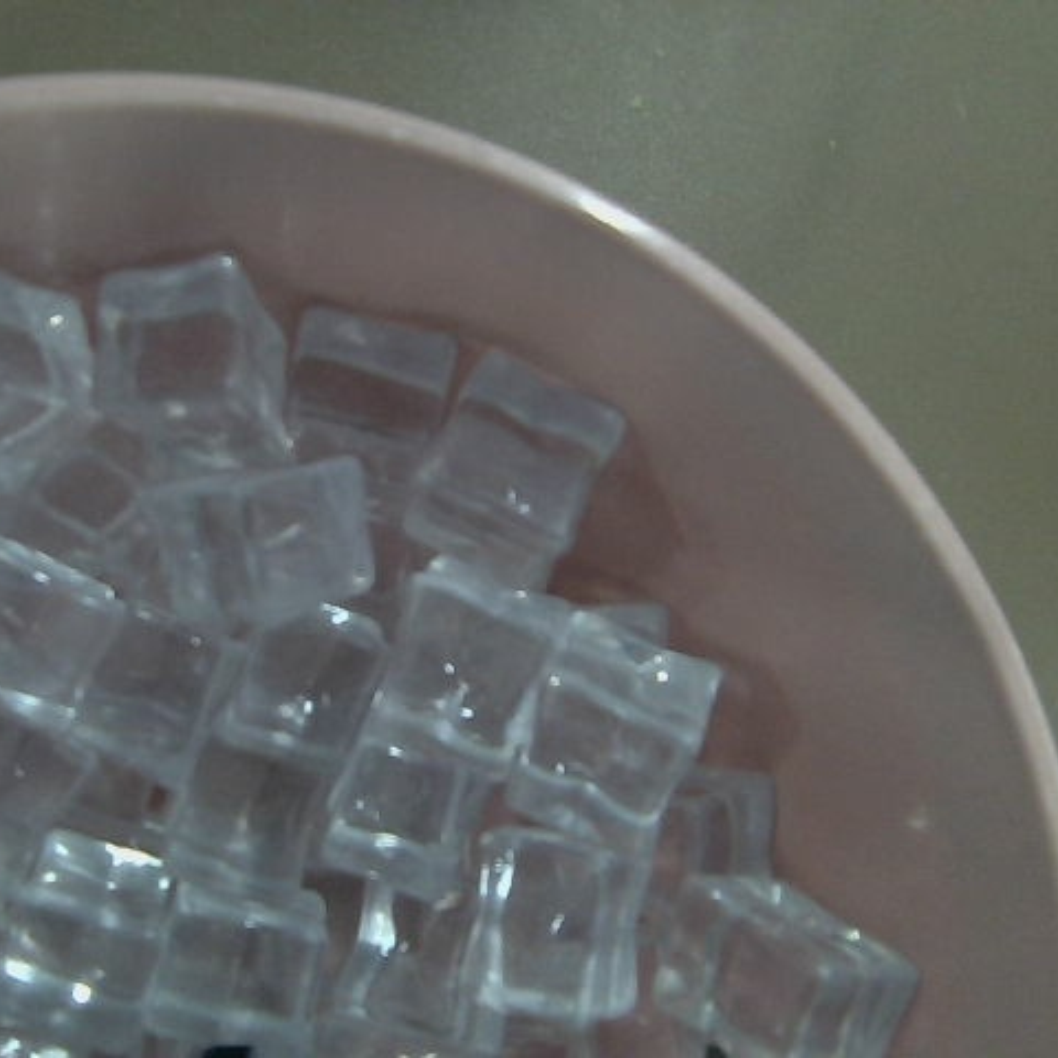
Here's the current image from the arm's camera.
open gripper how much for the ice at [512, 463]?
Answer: 2cm
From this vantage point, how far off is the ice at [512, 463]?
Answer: 14cm
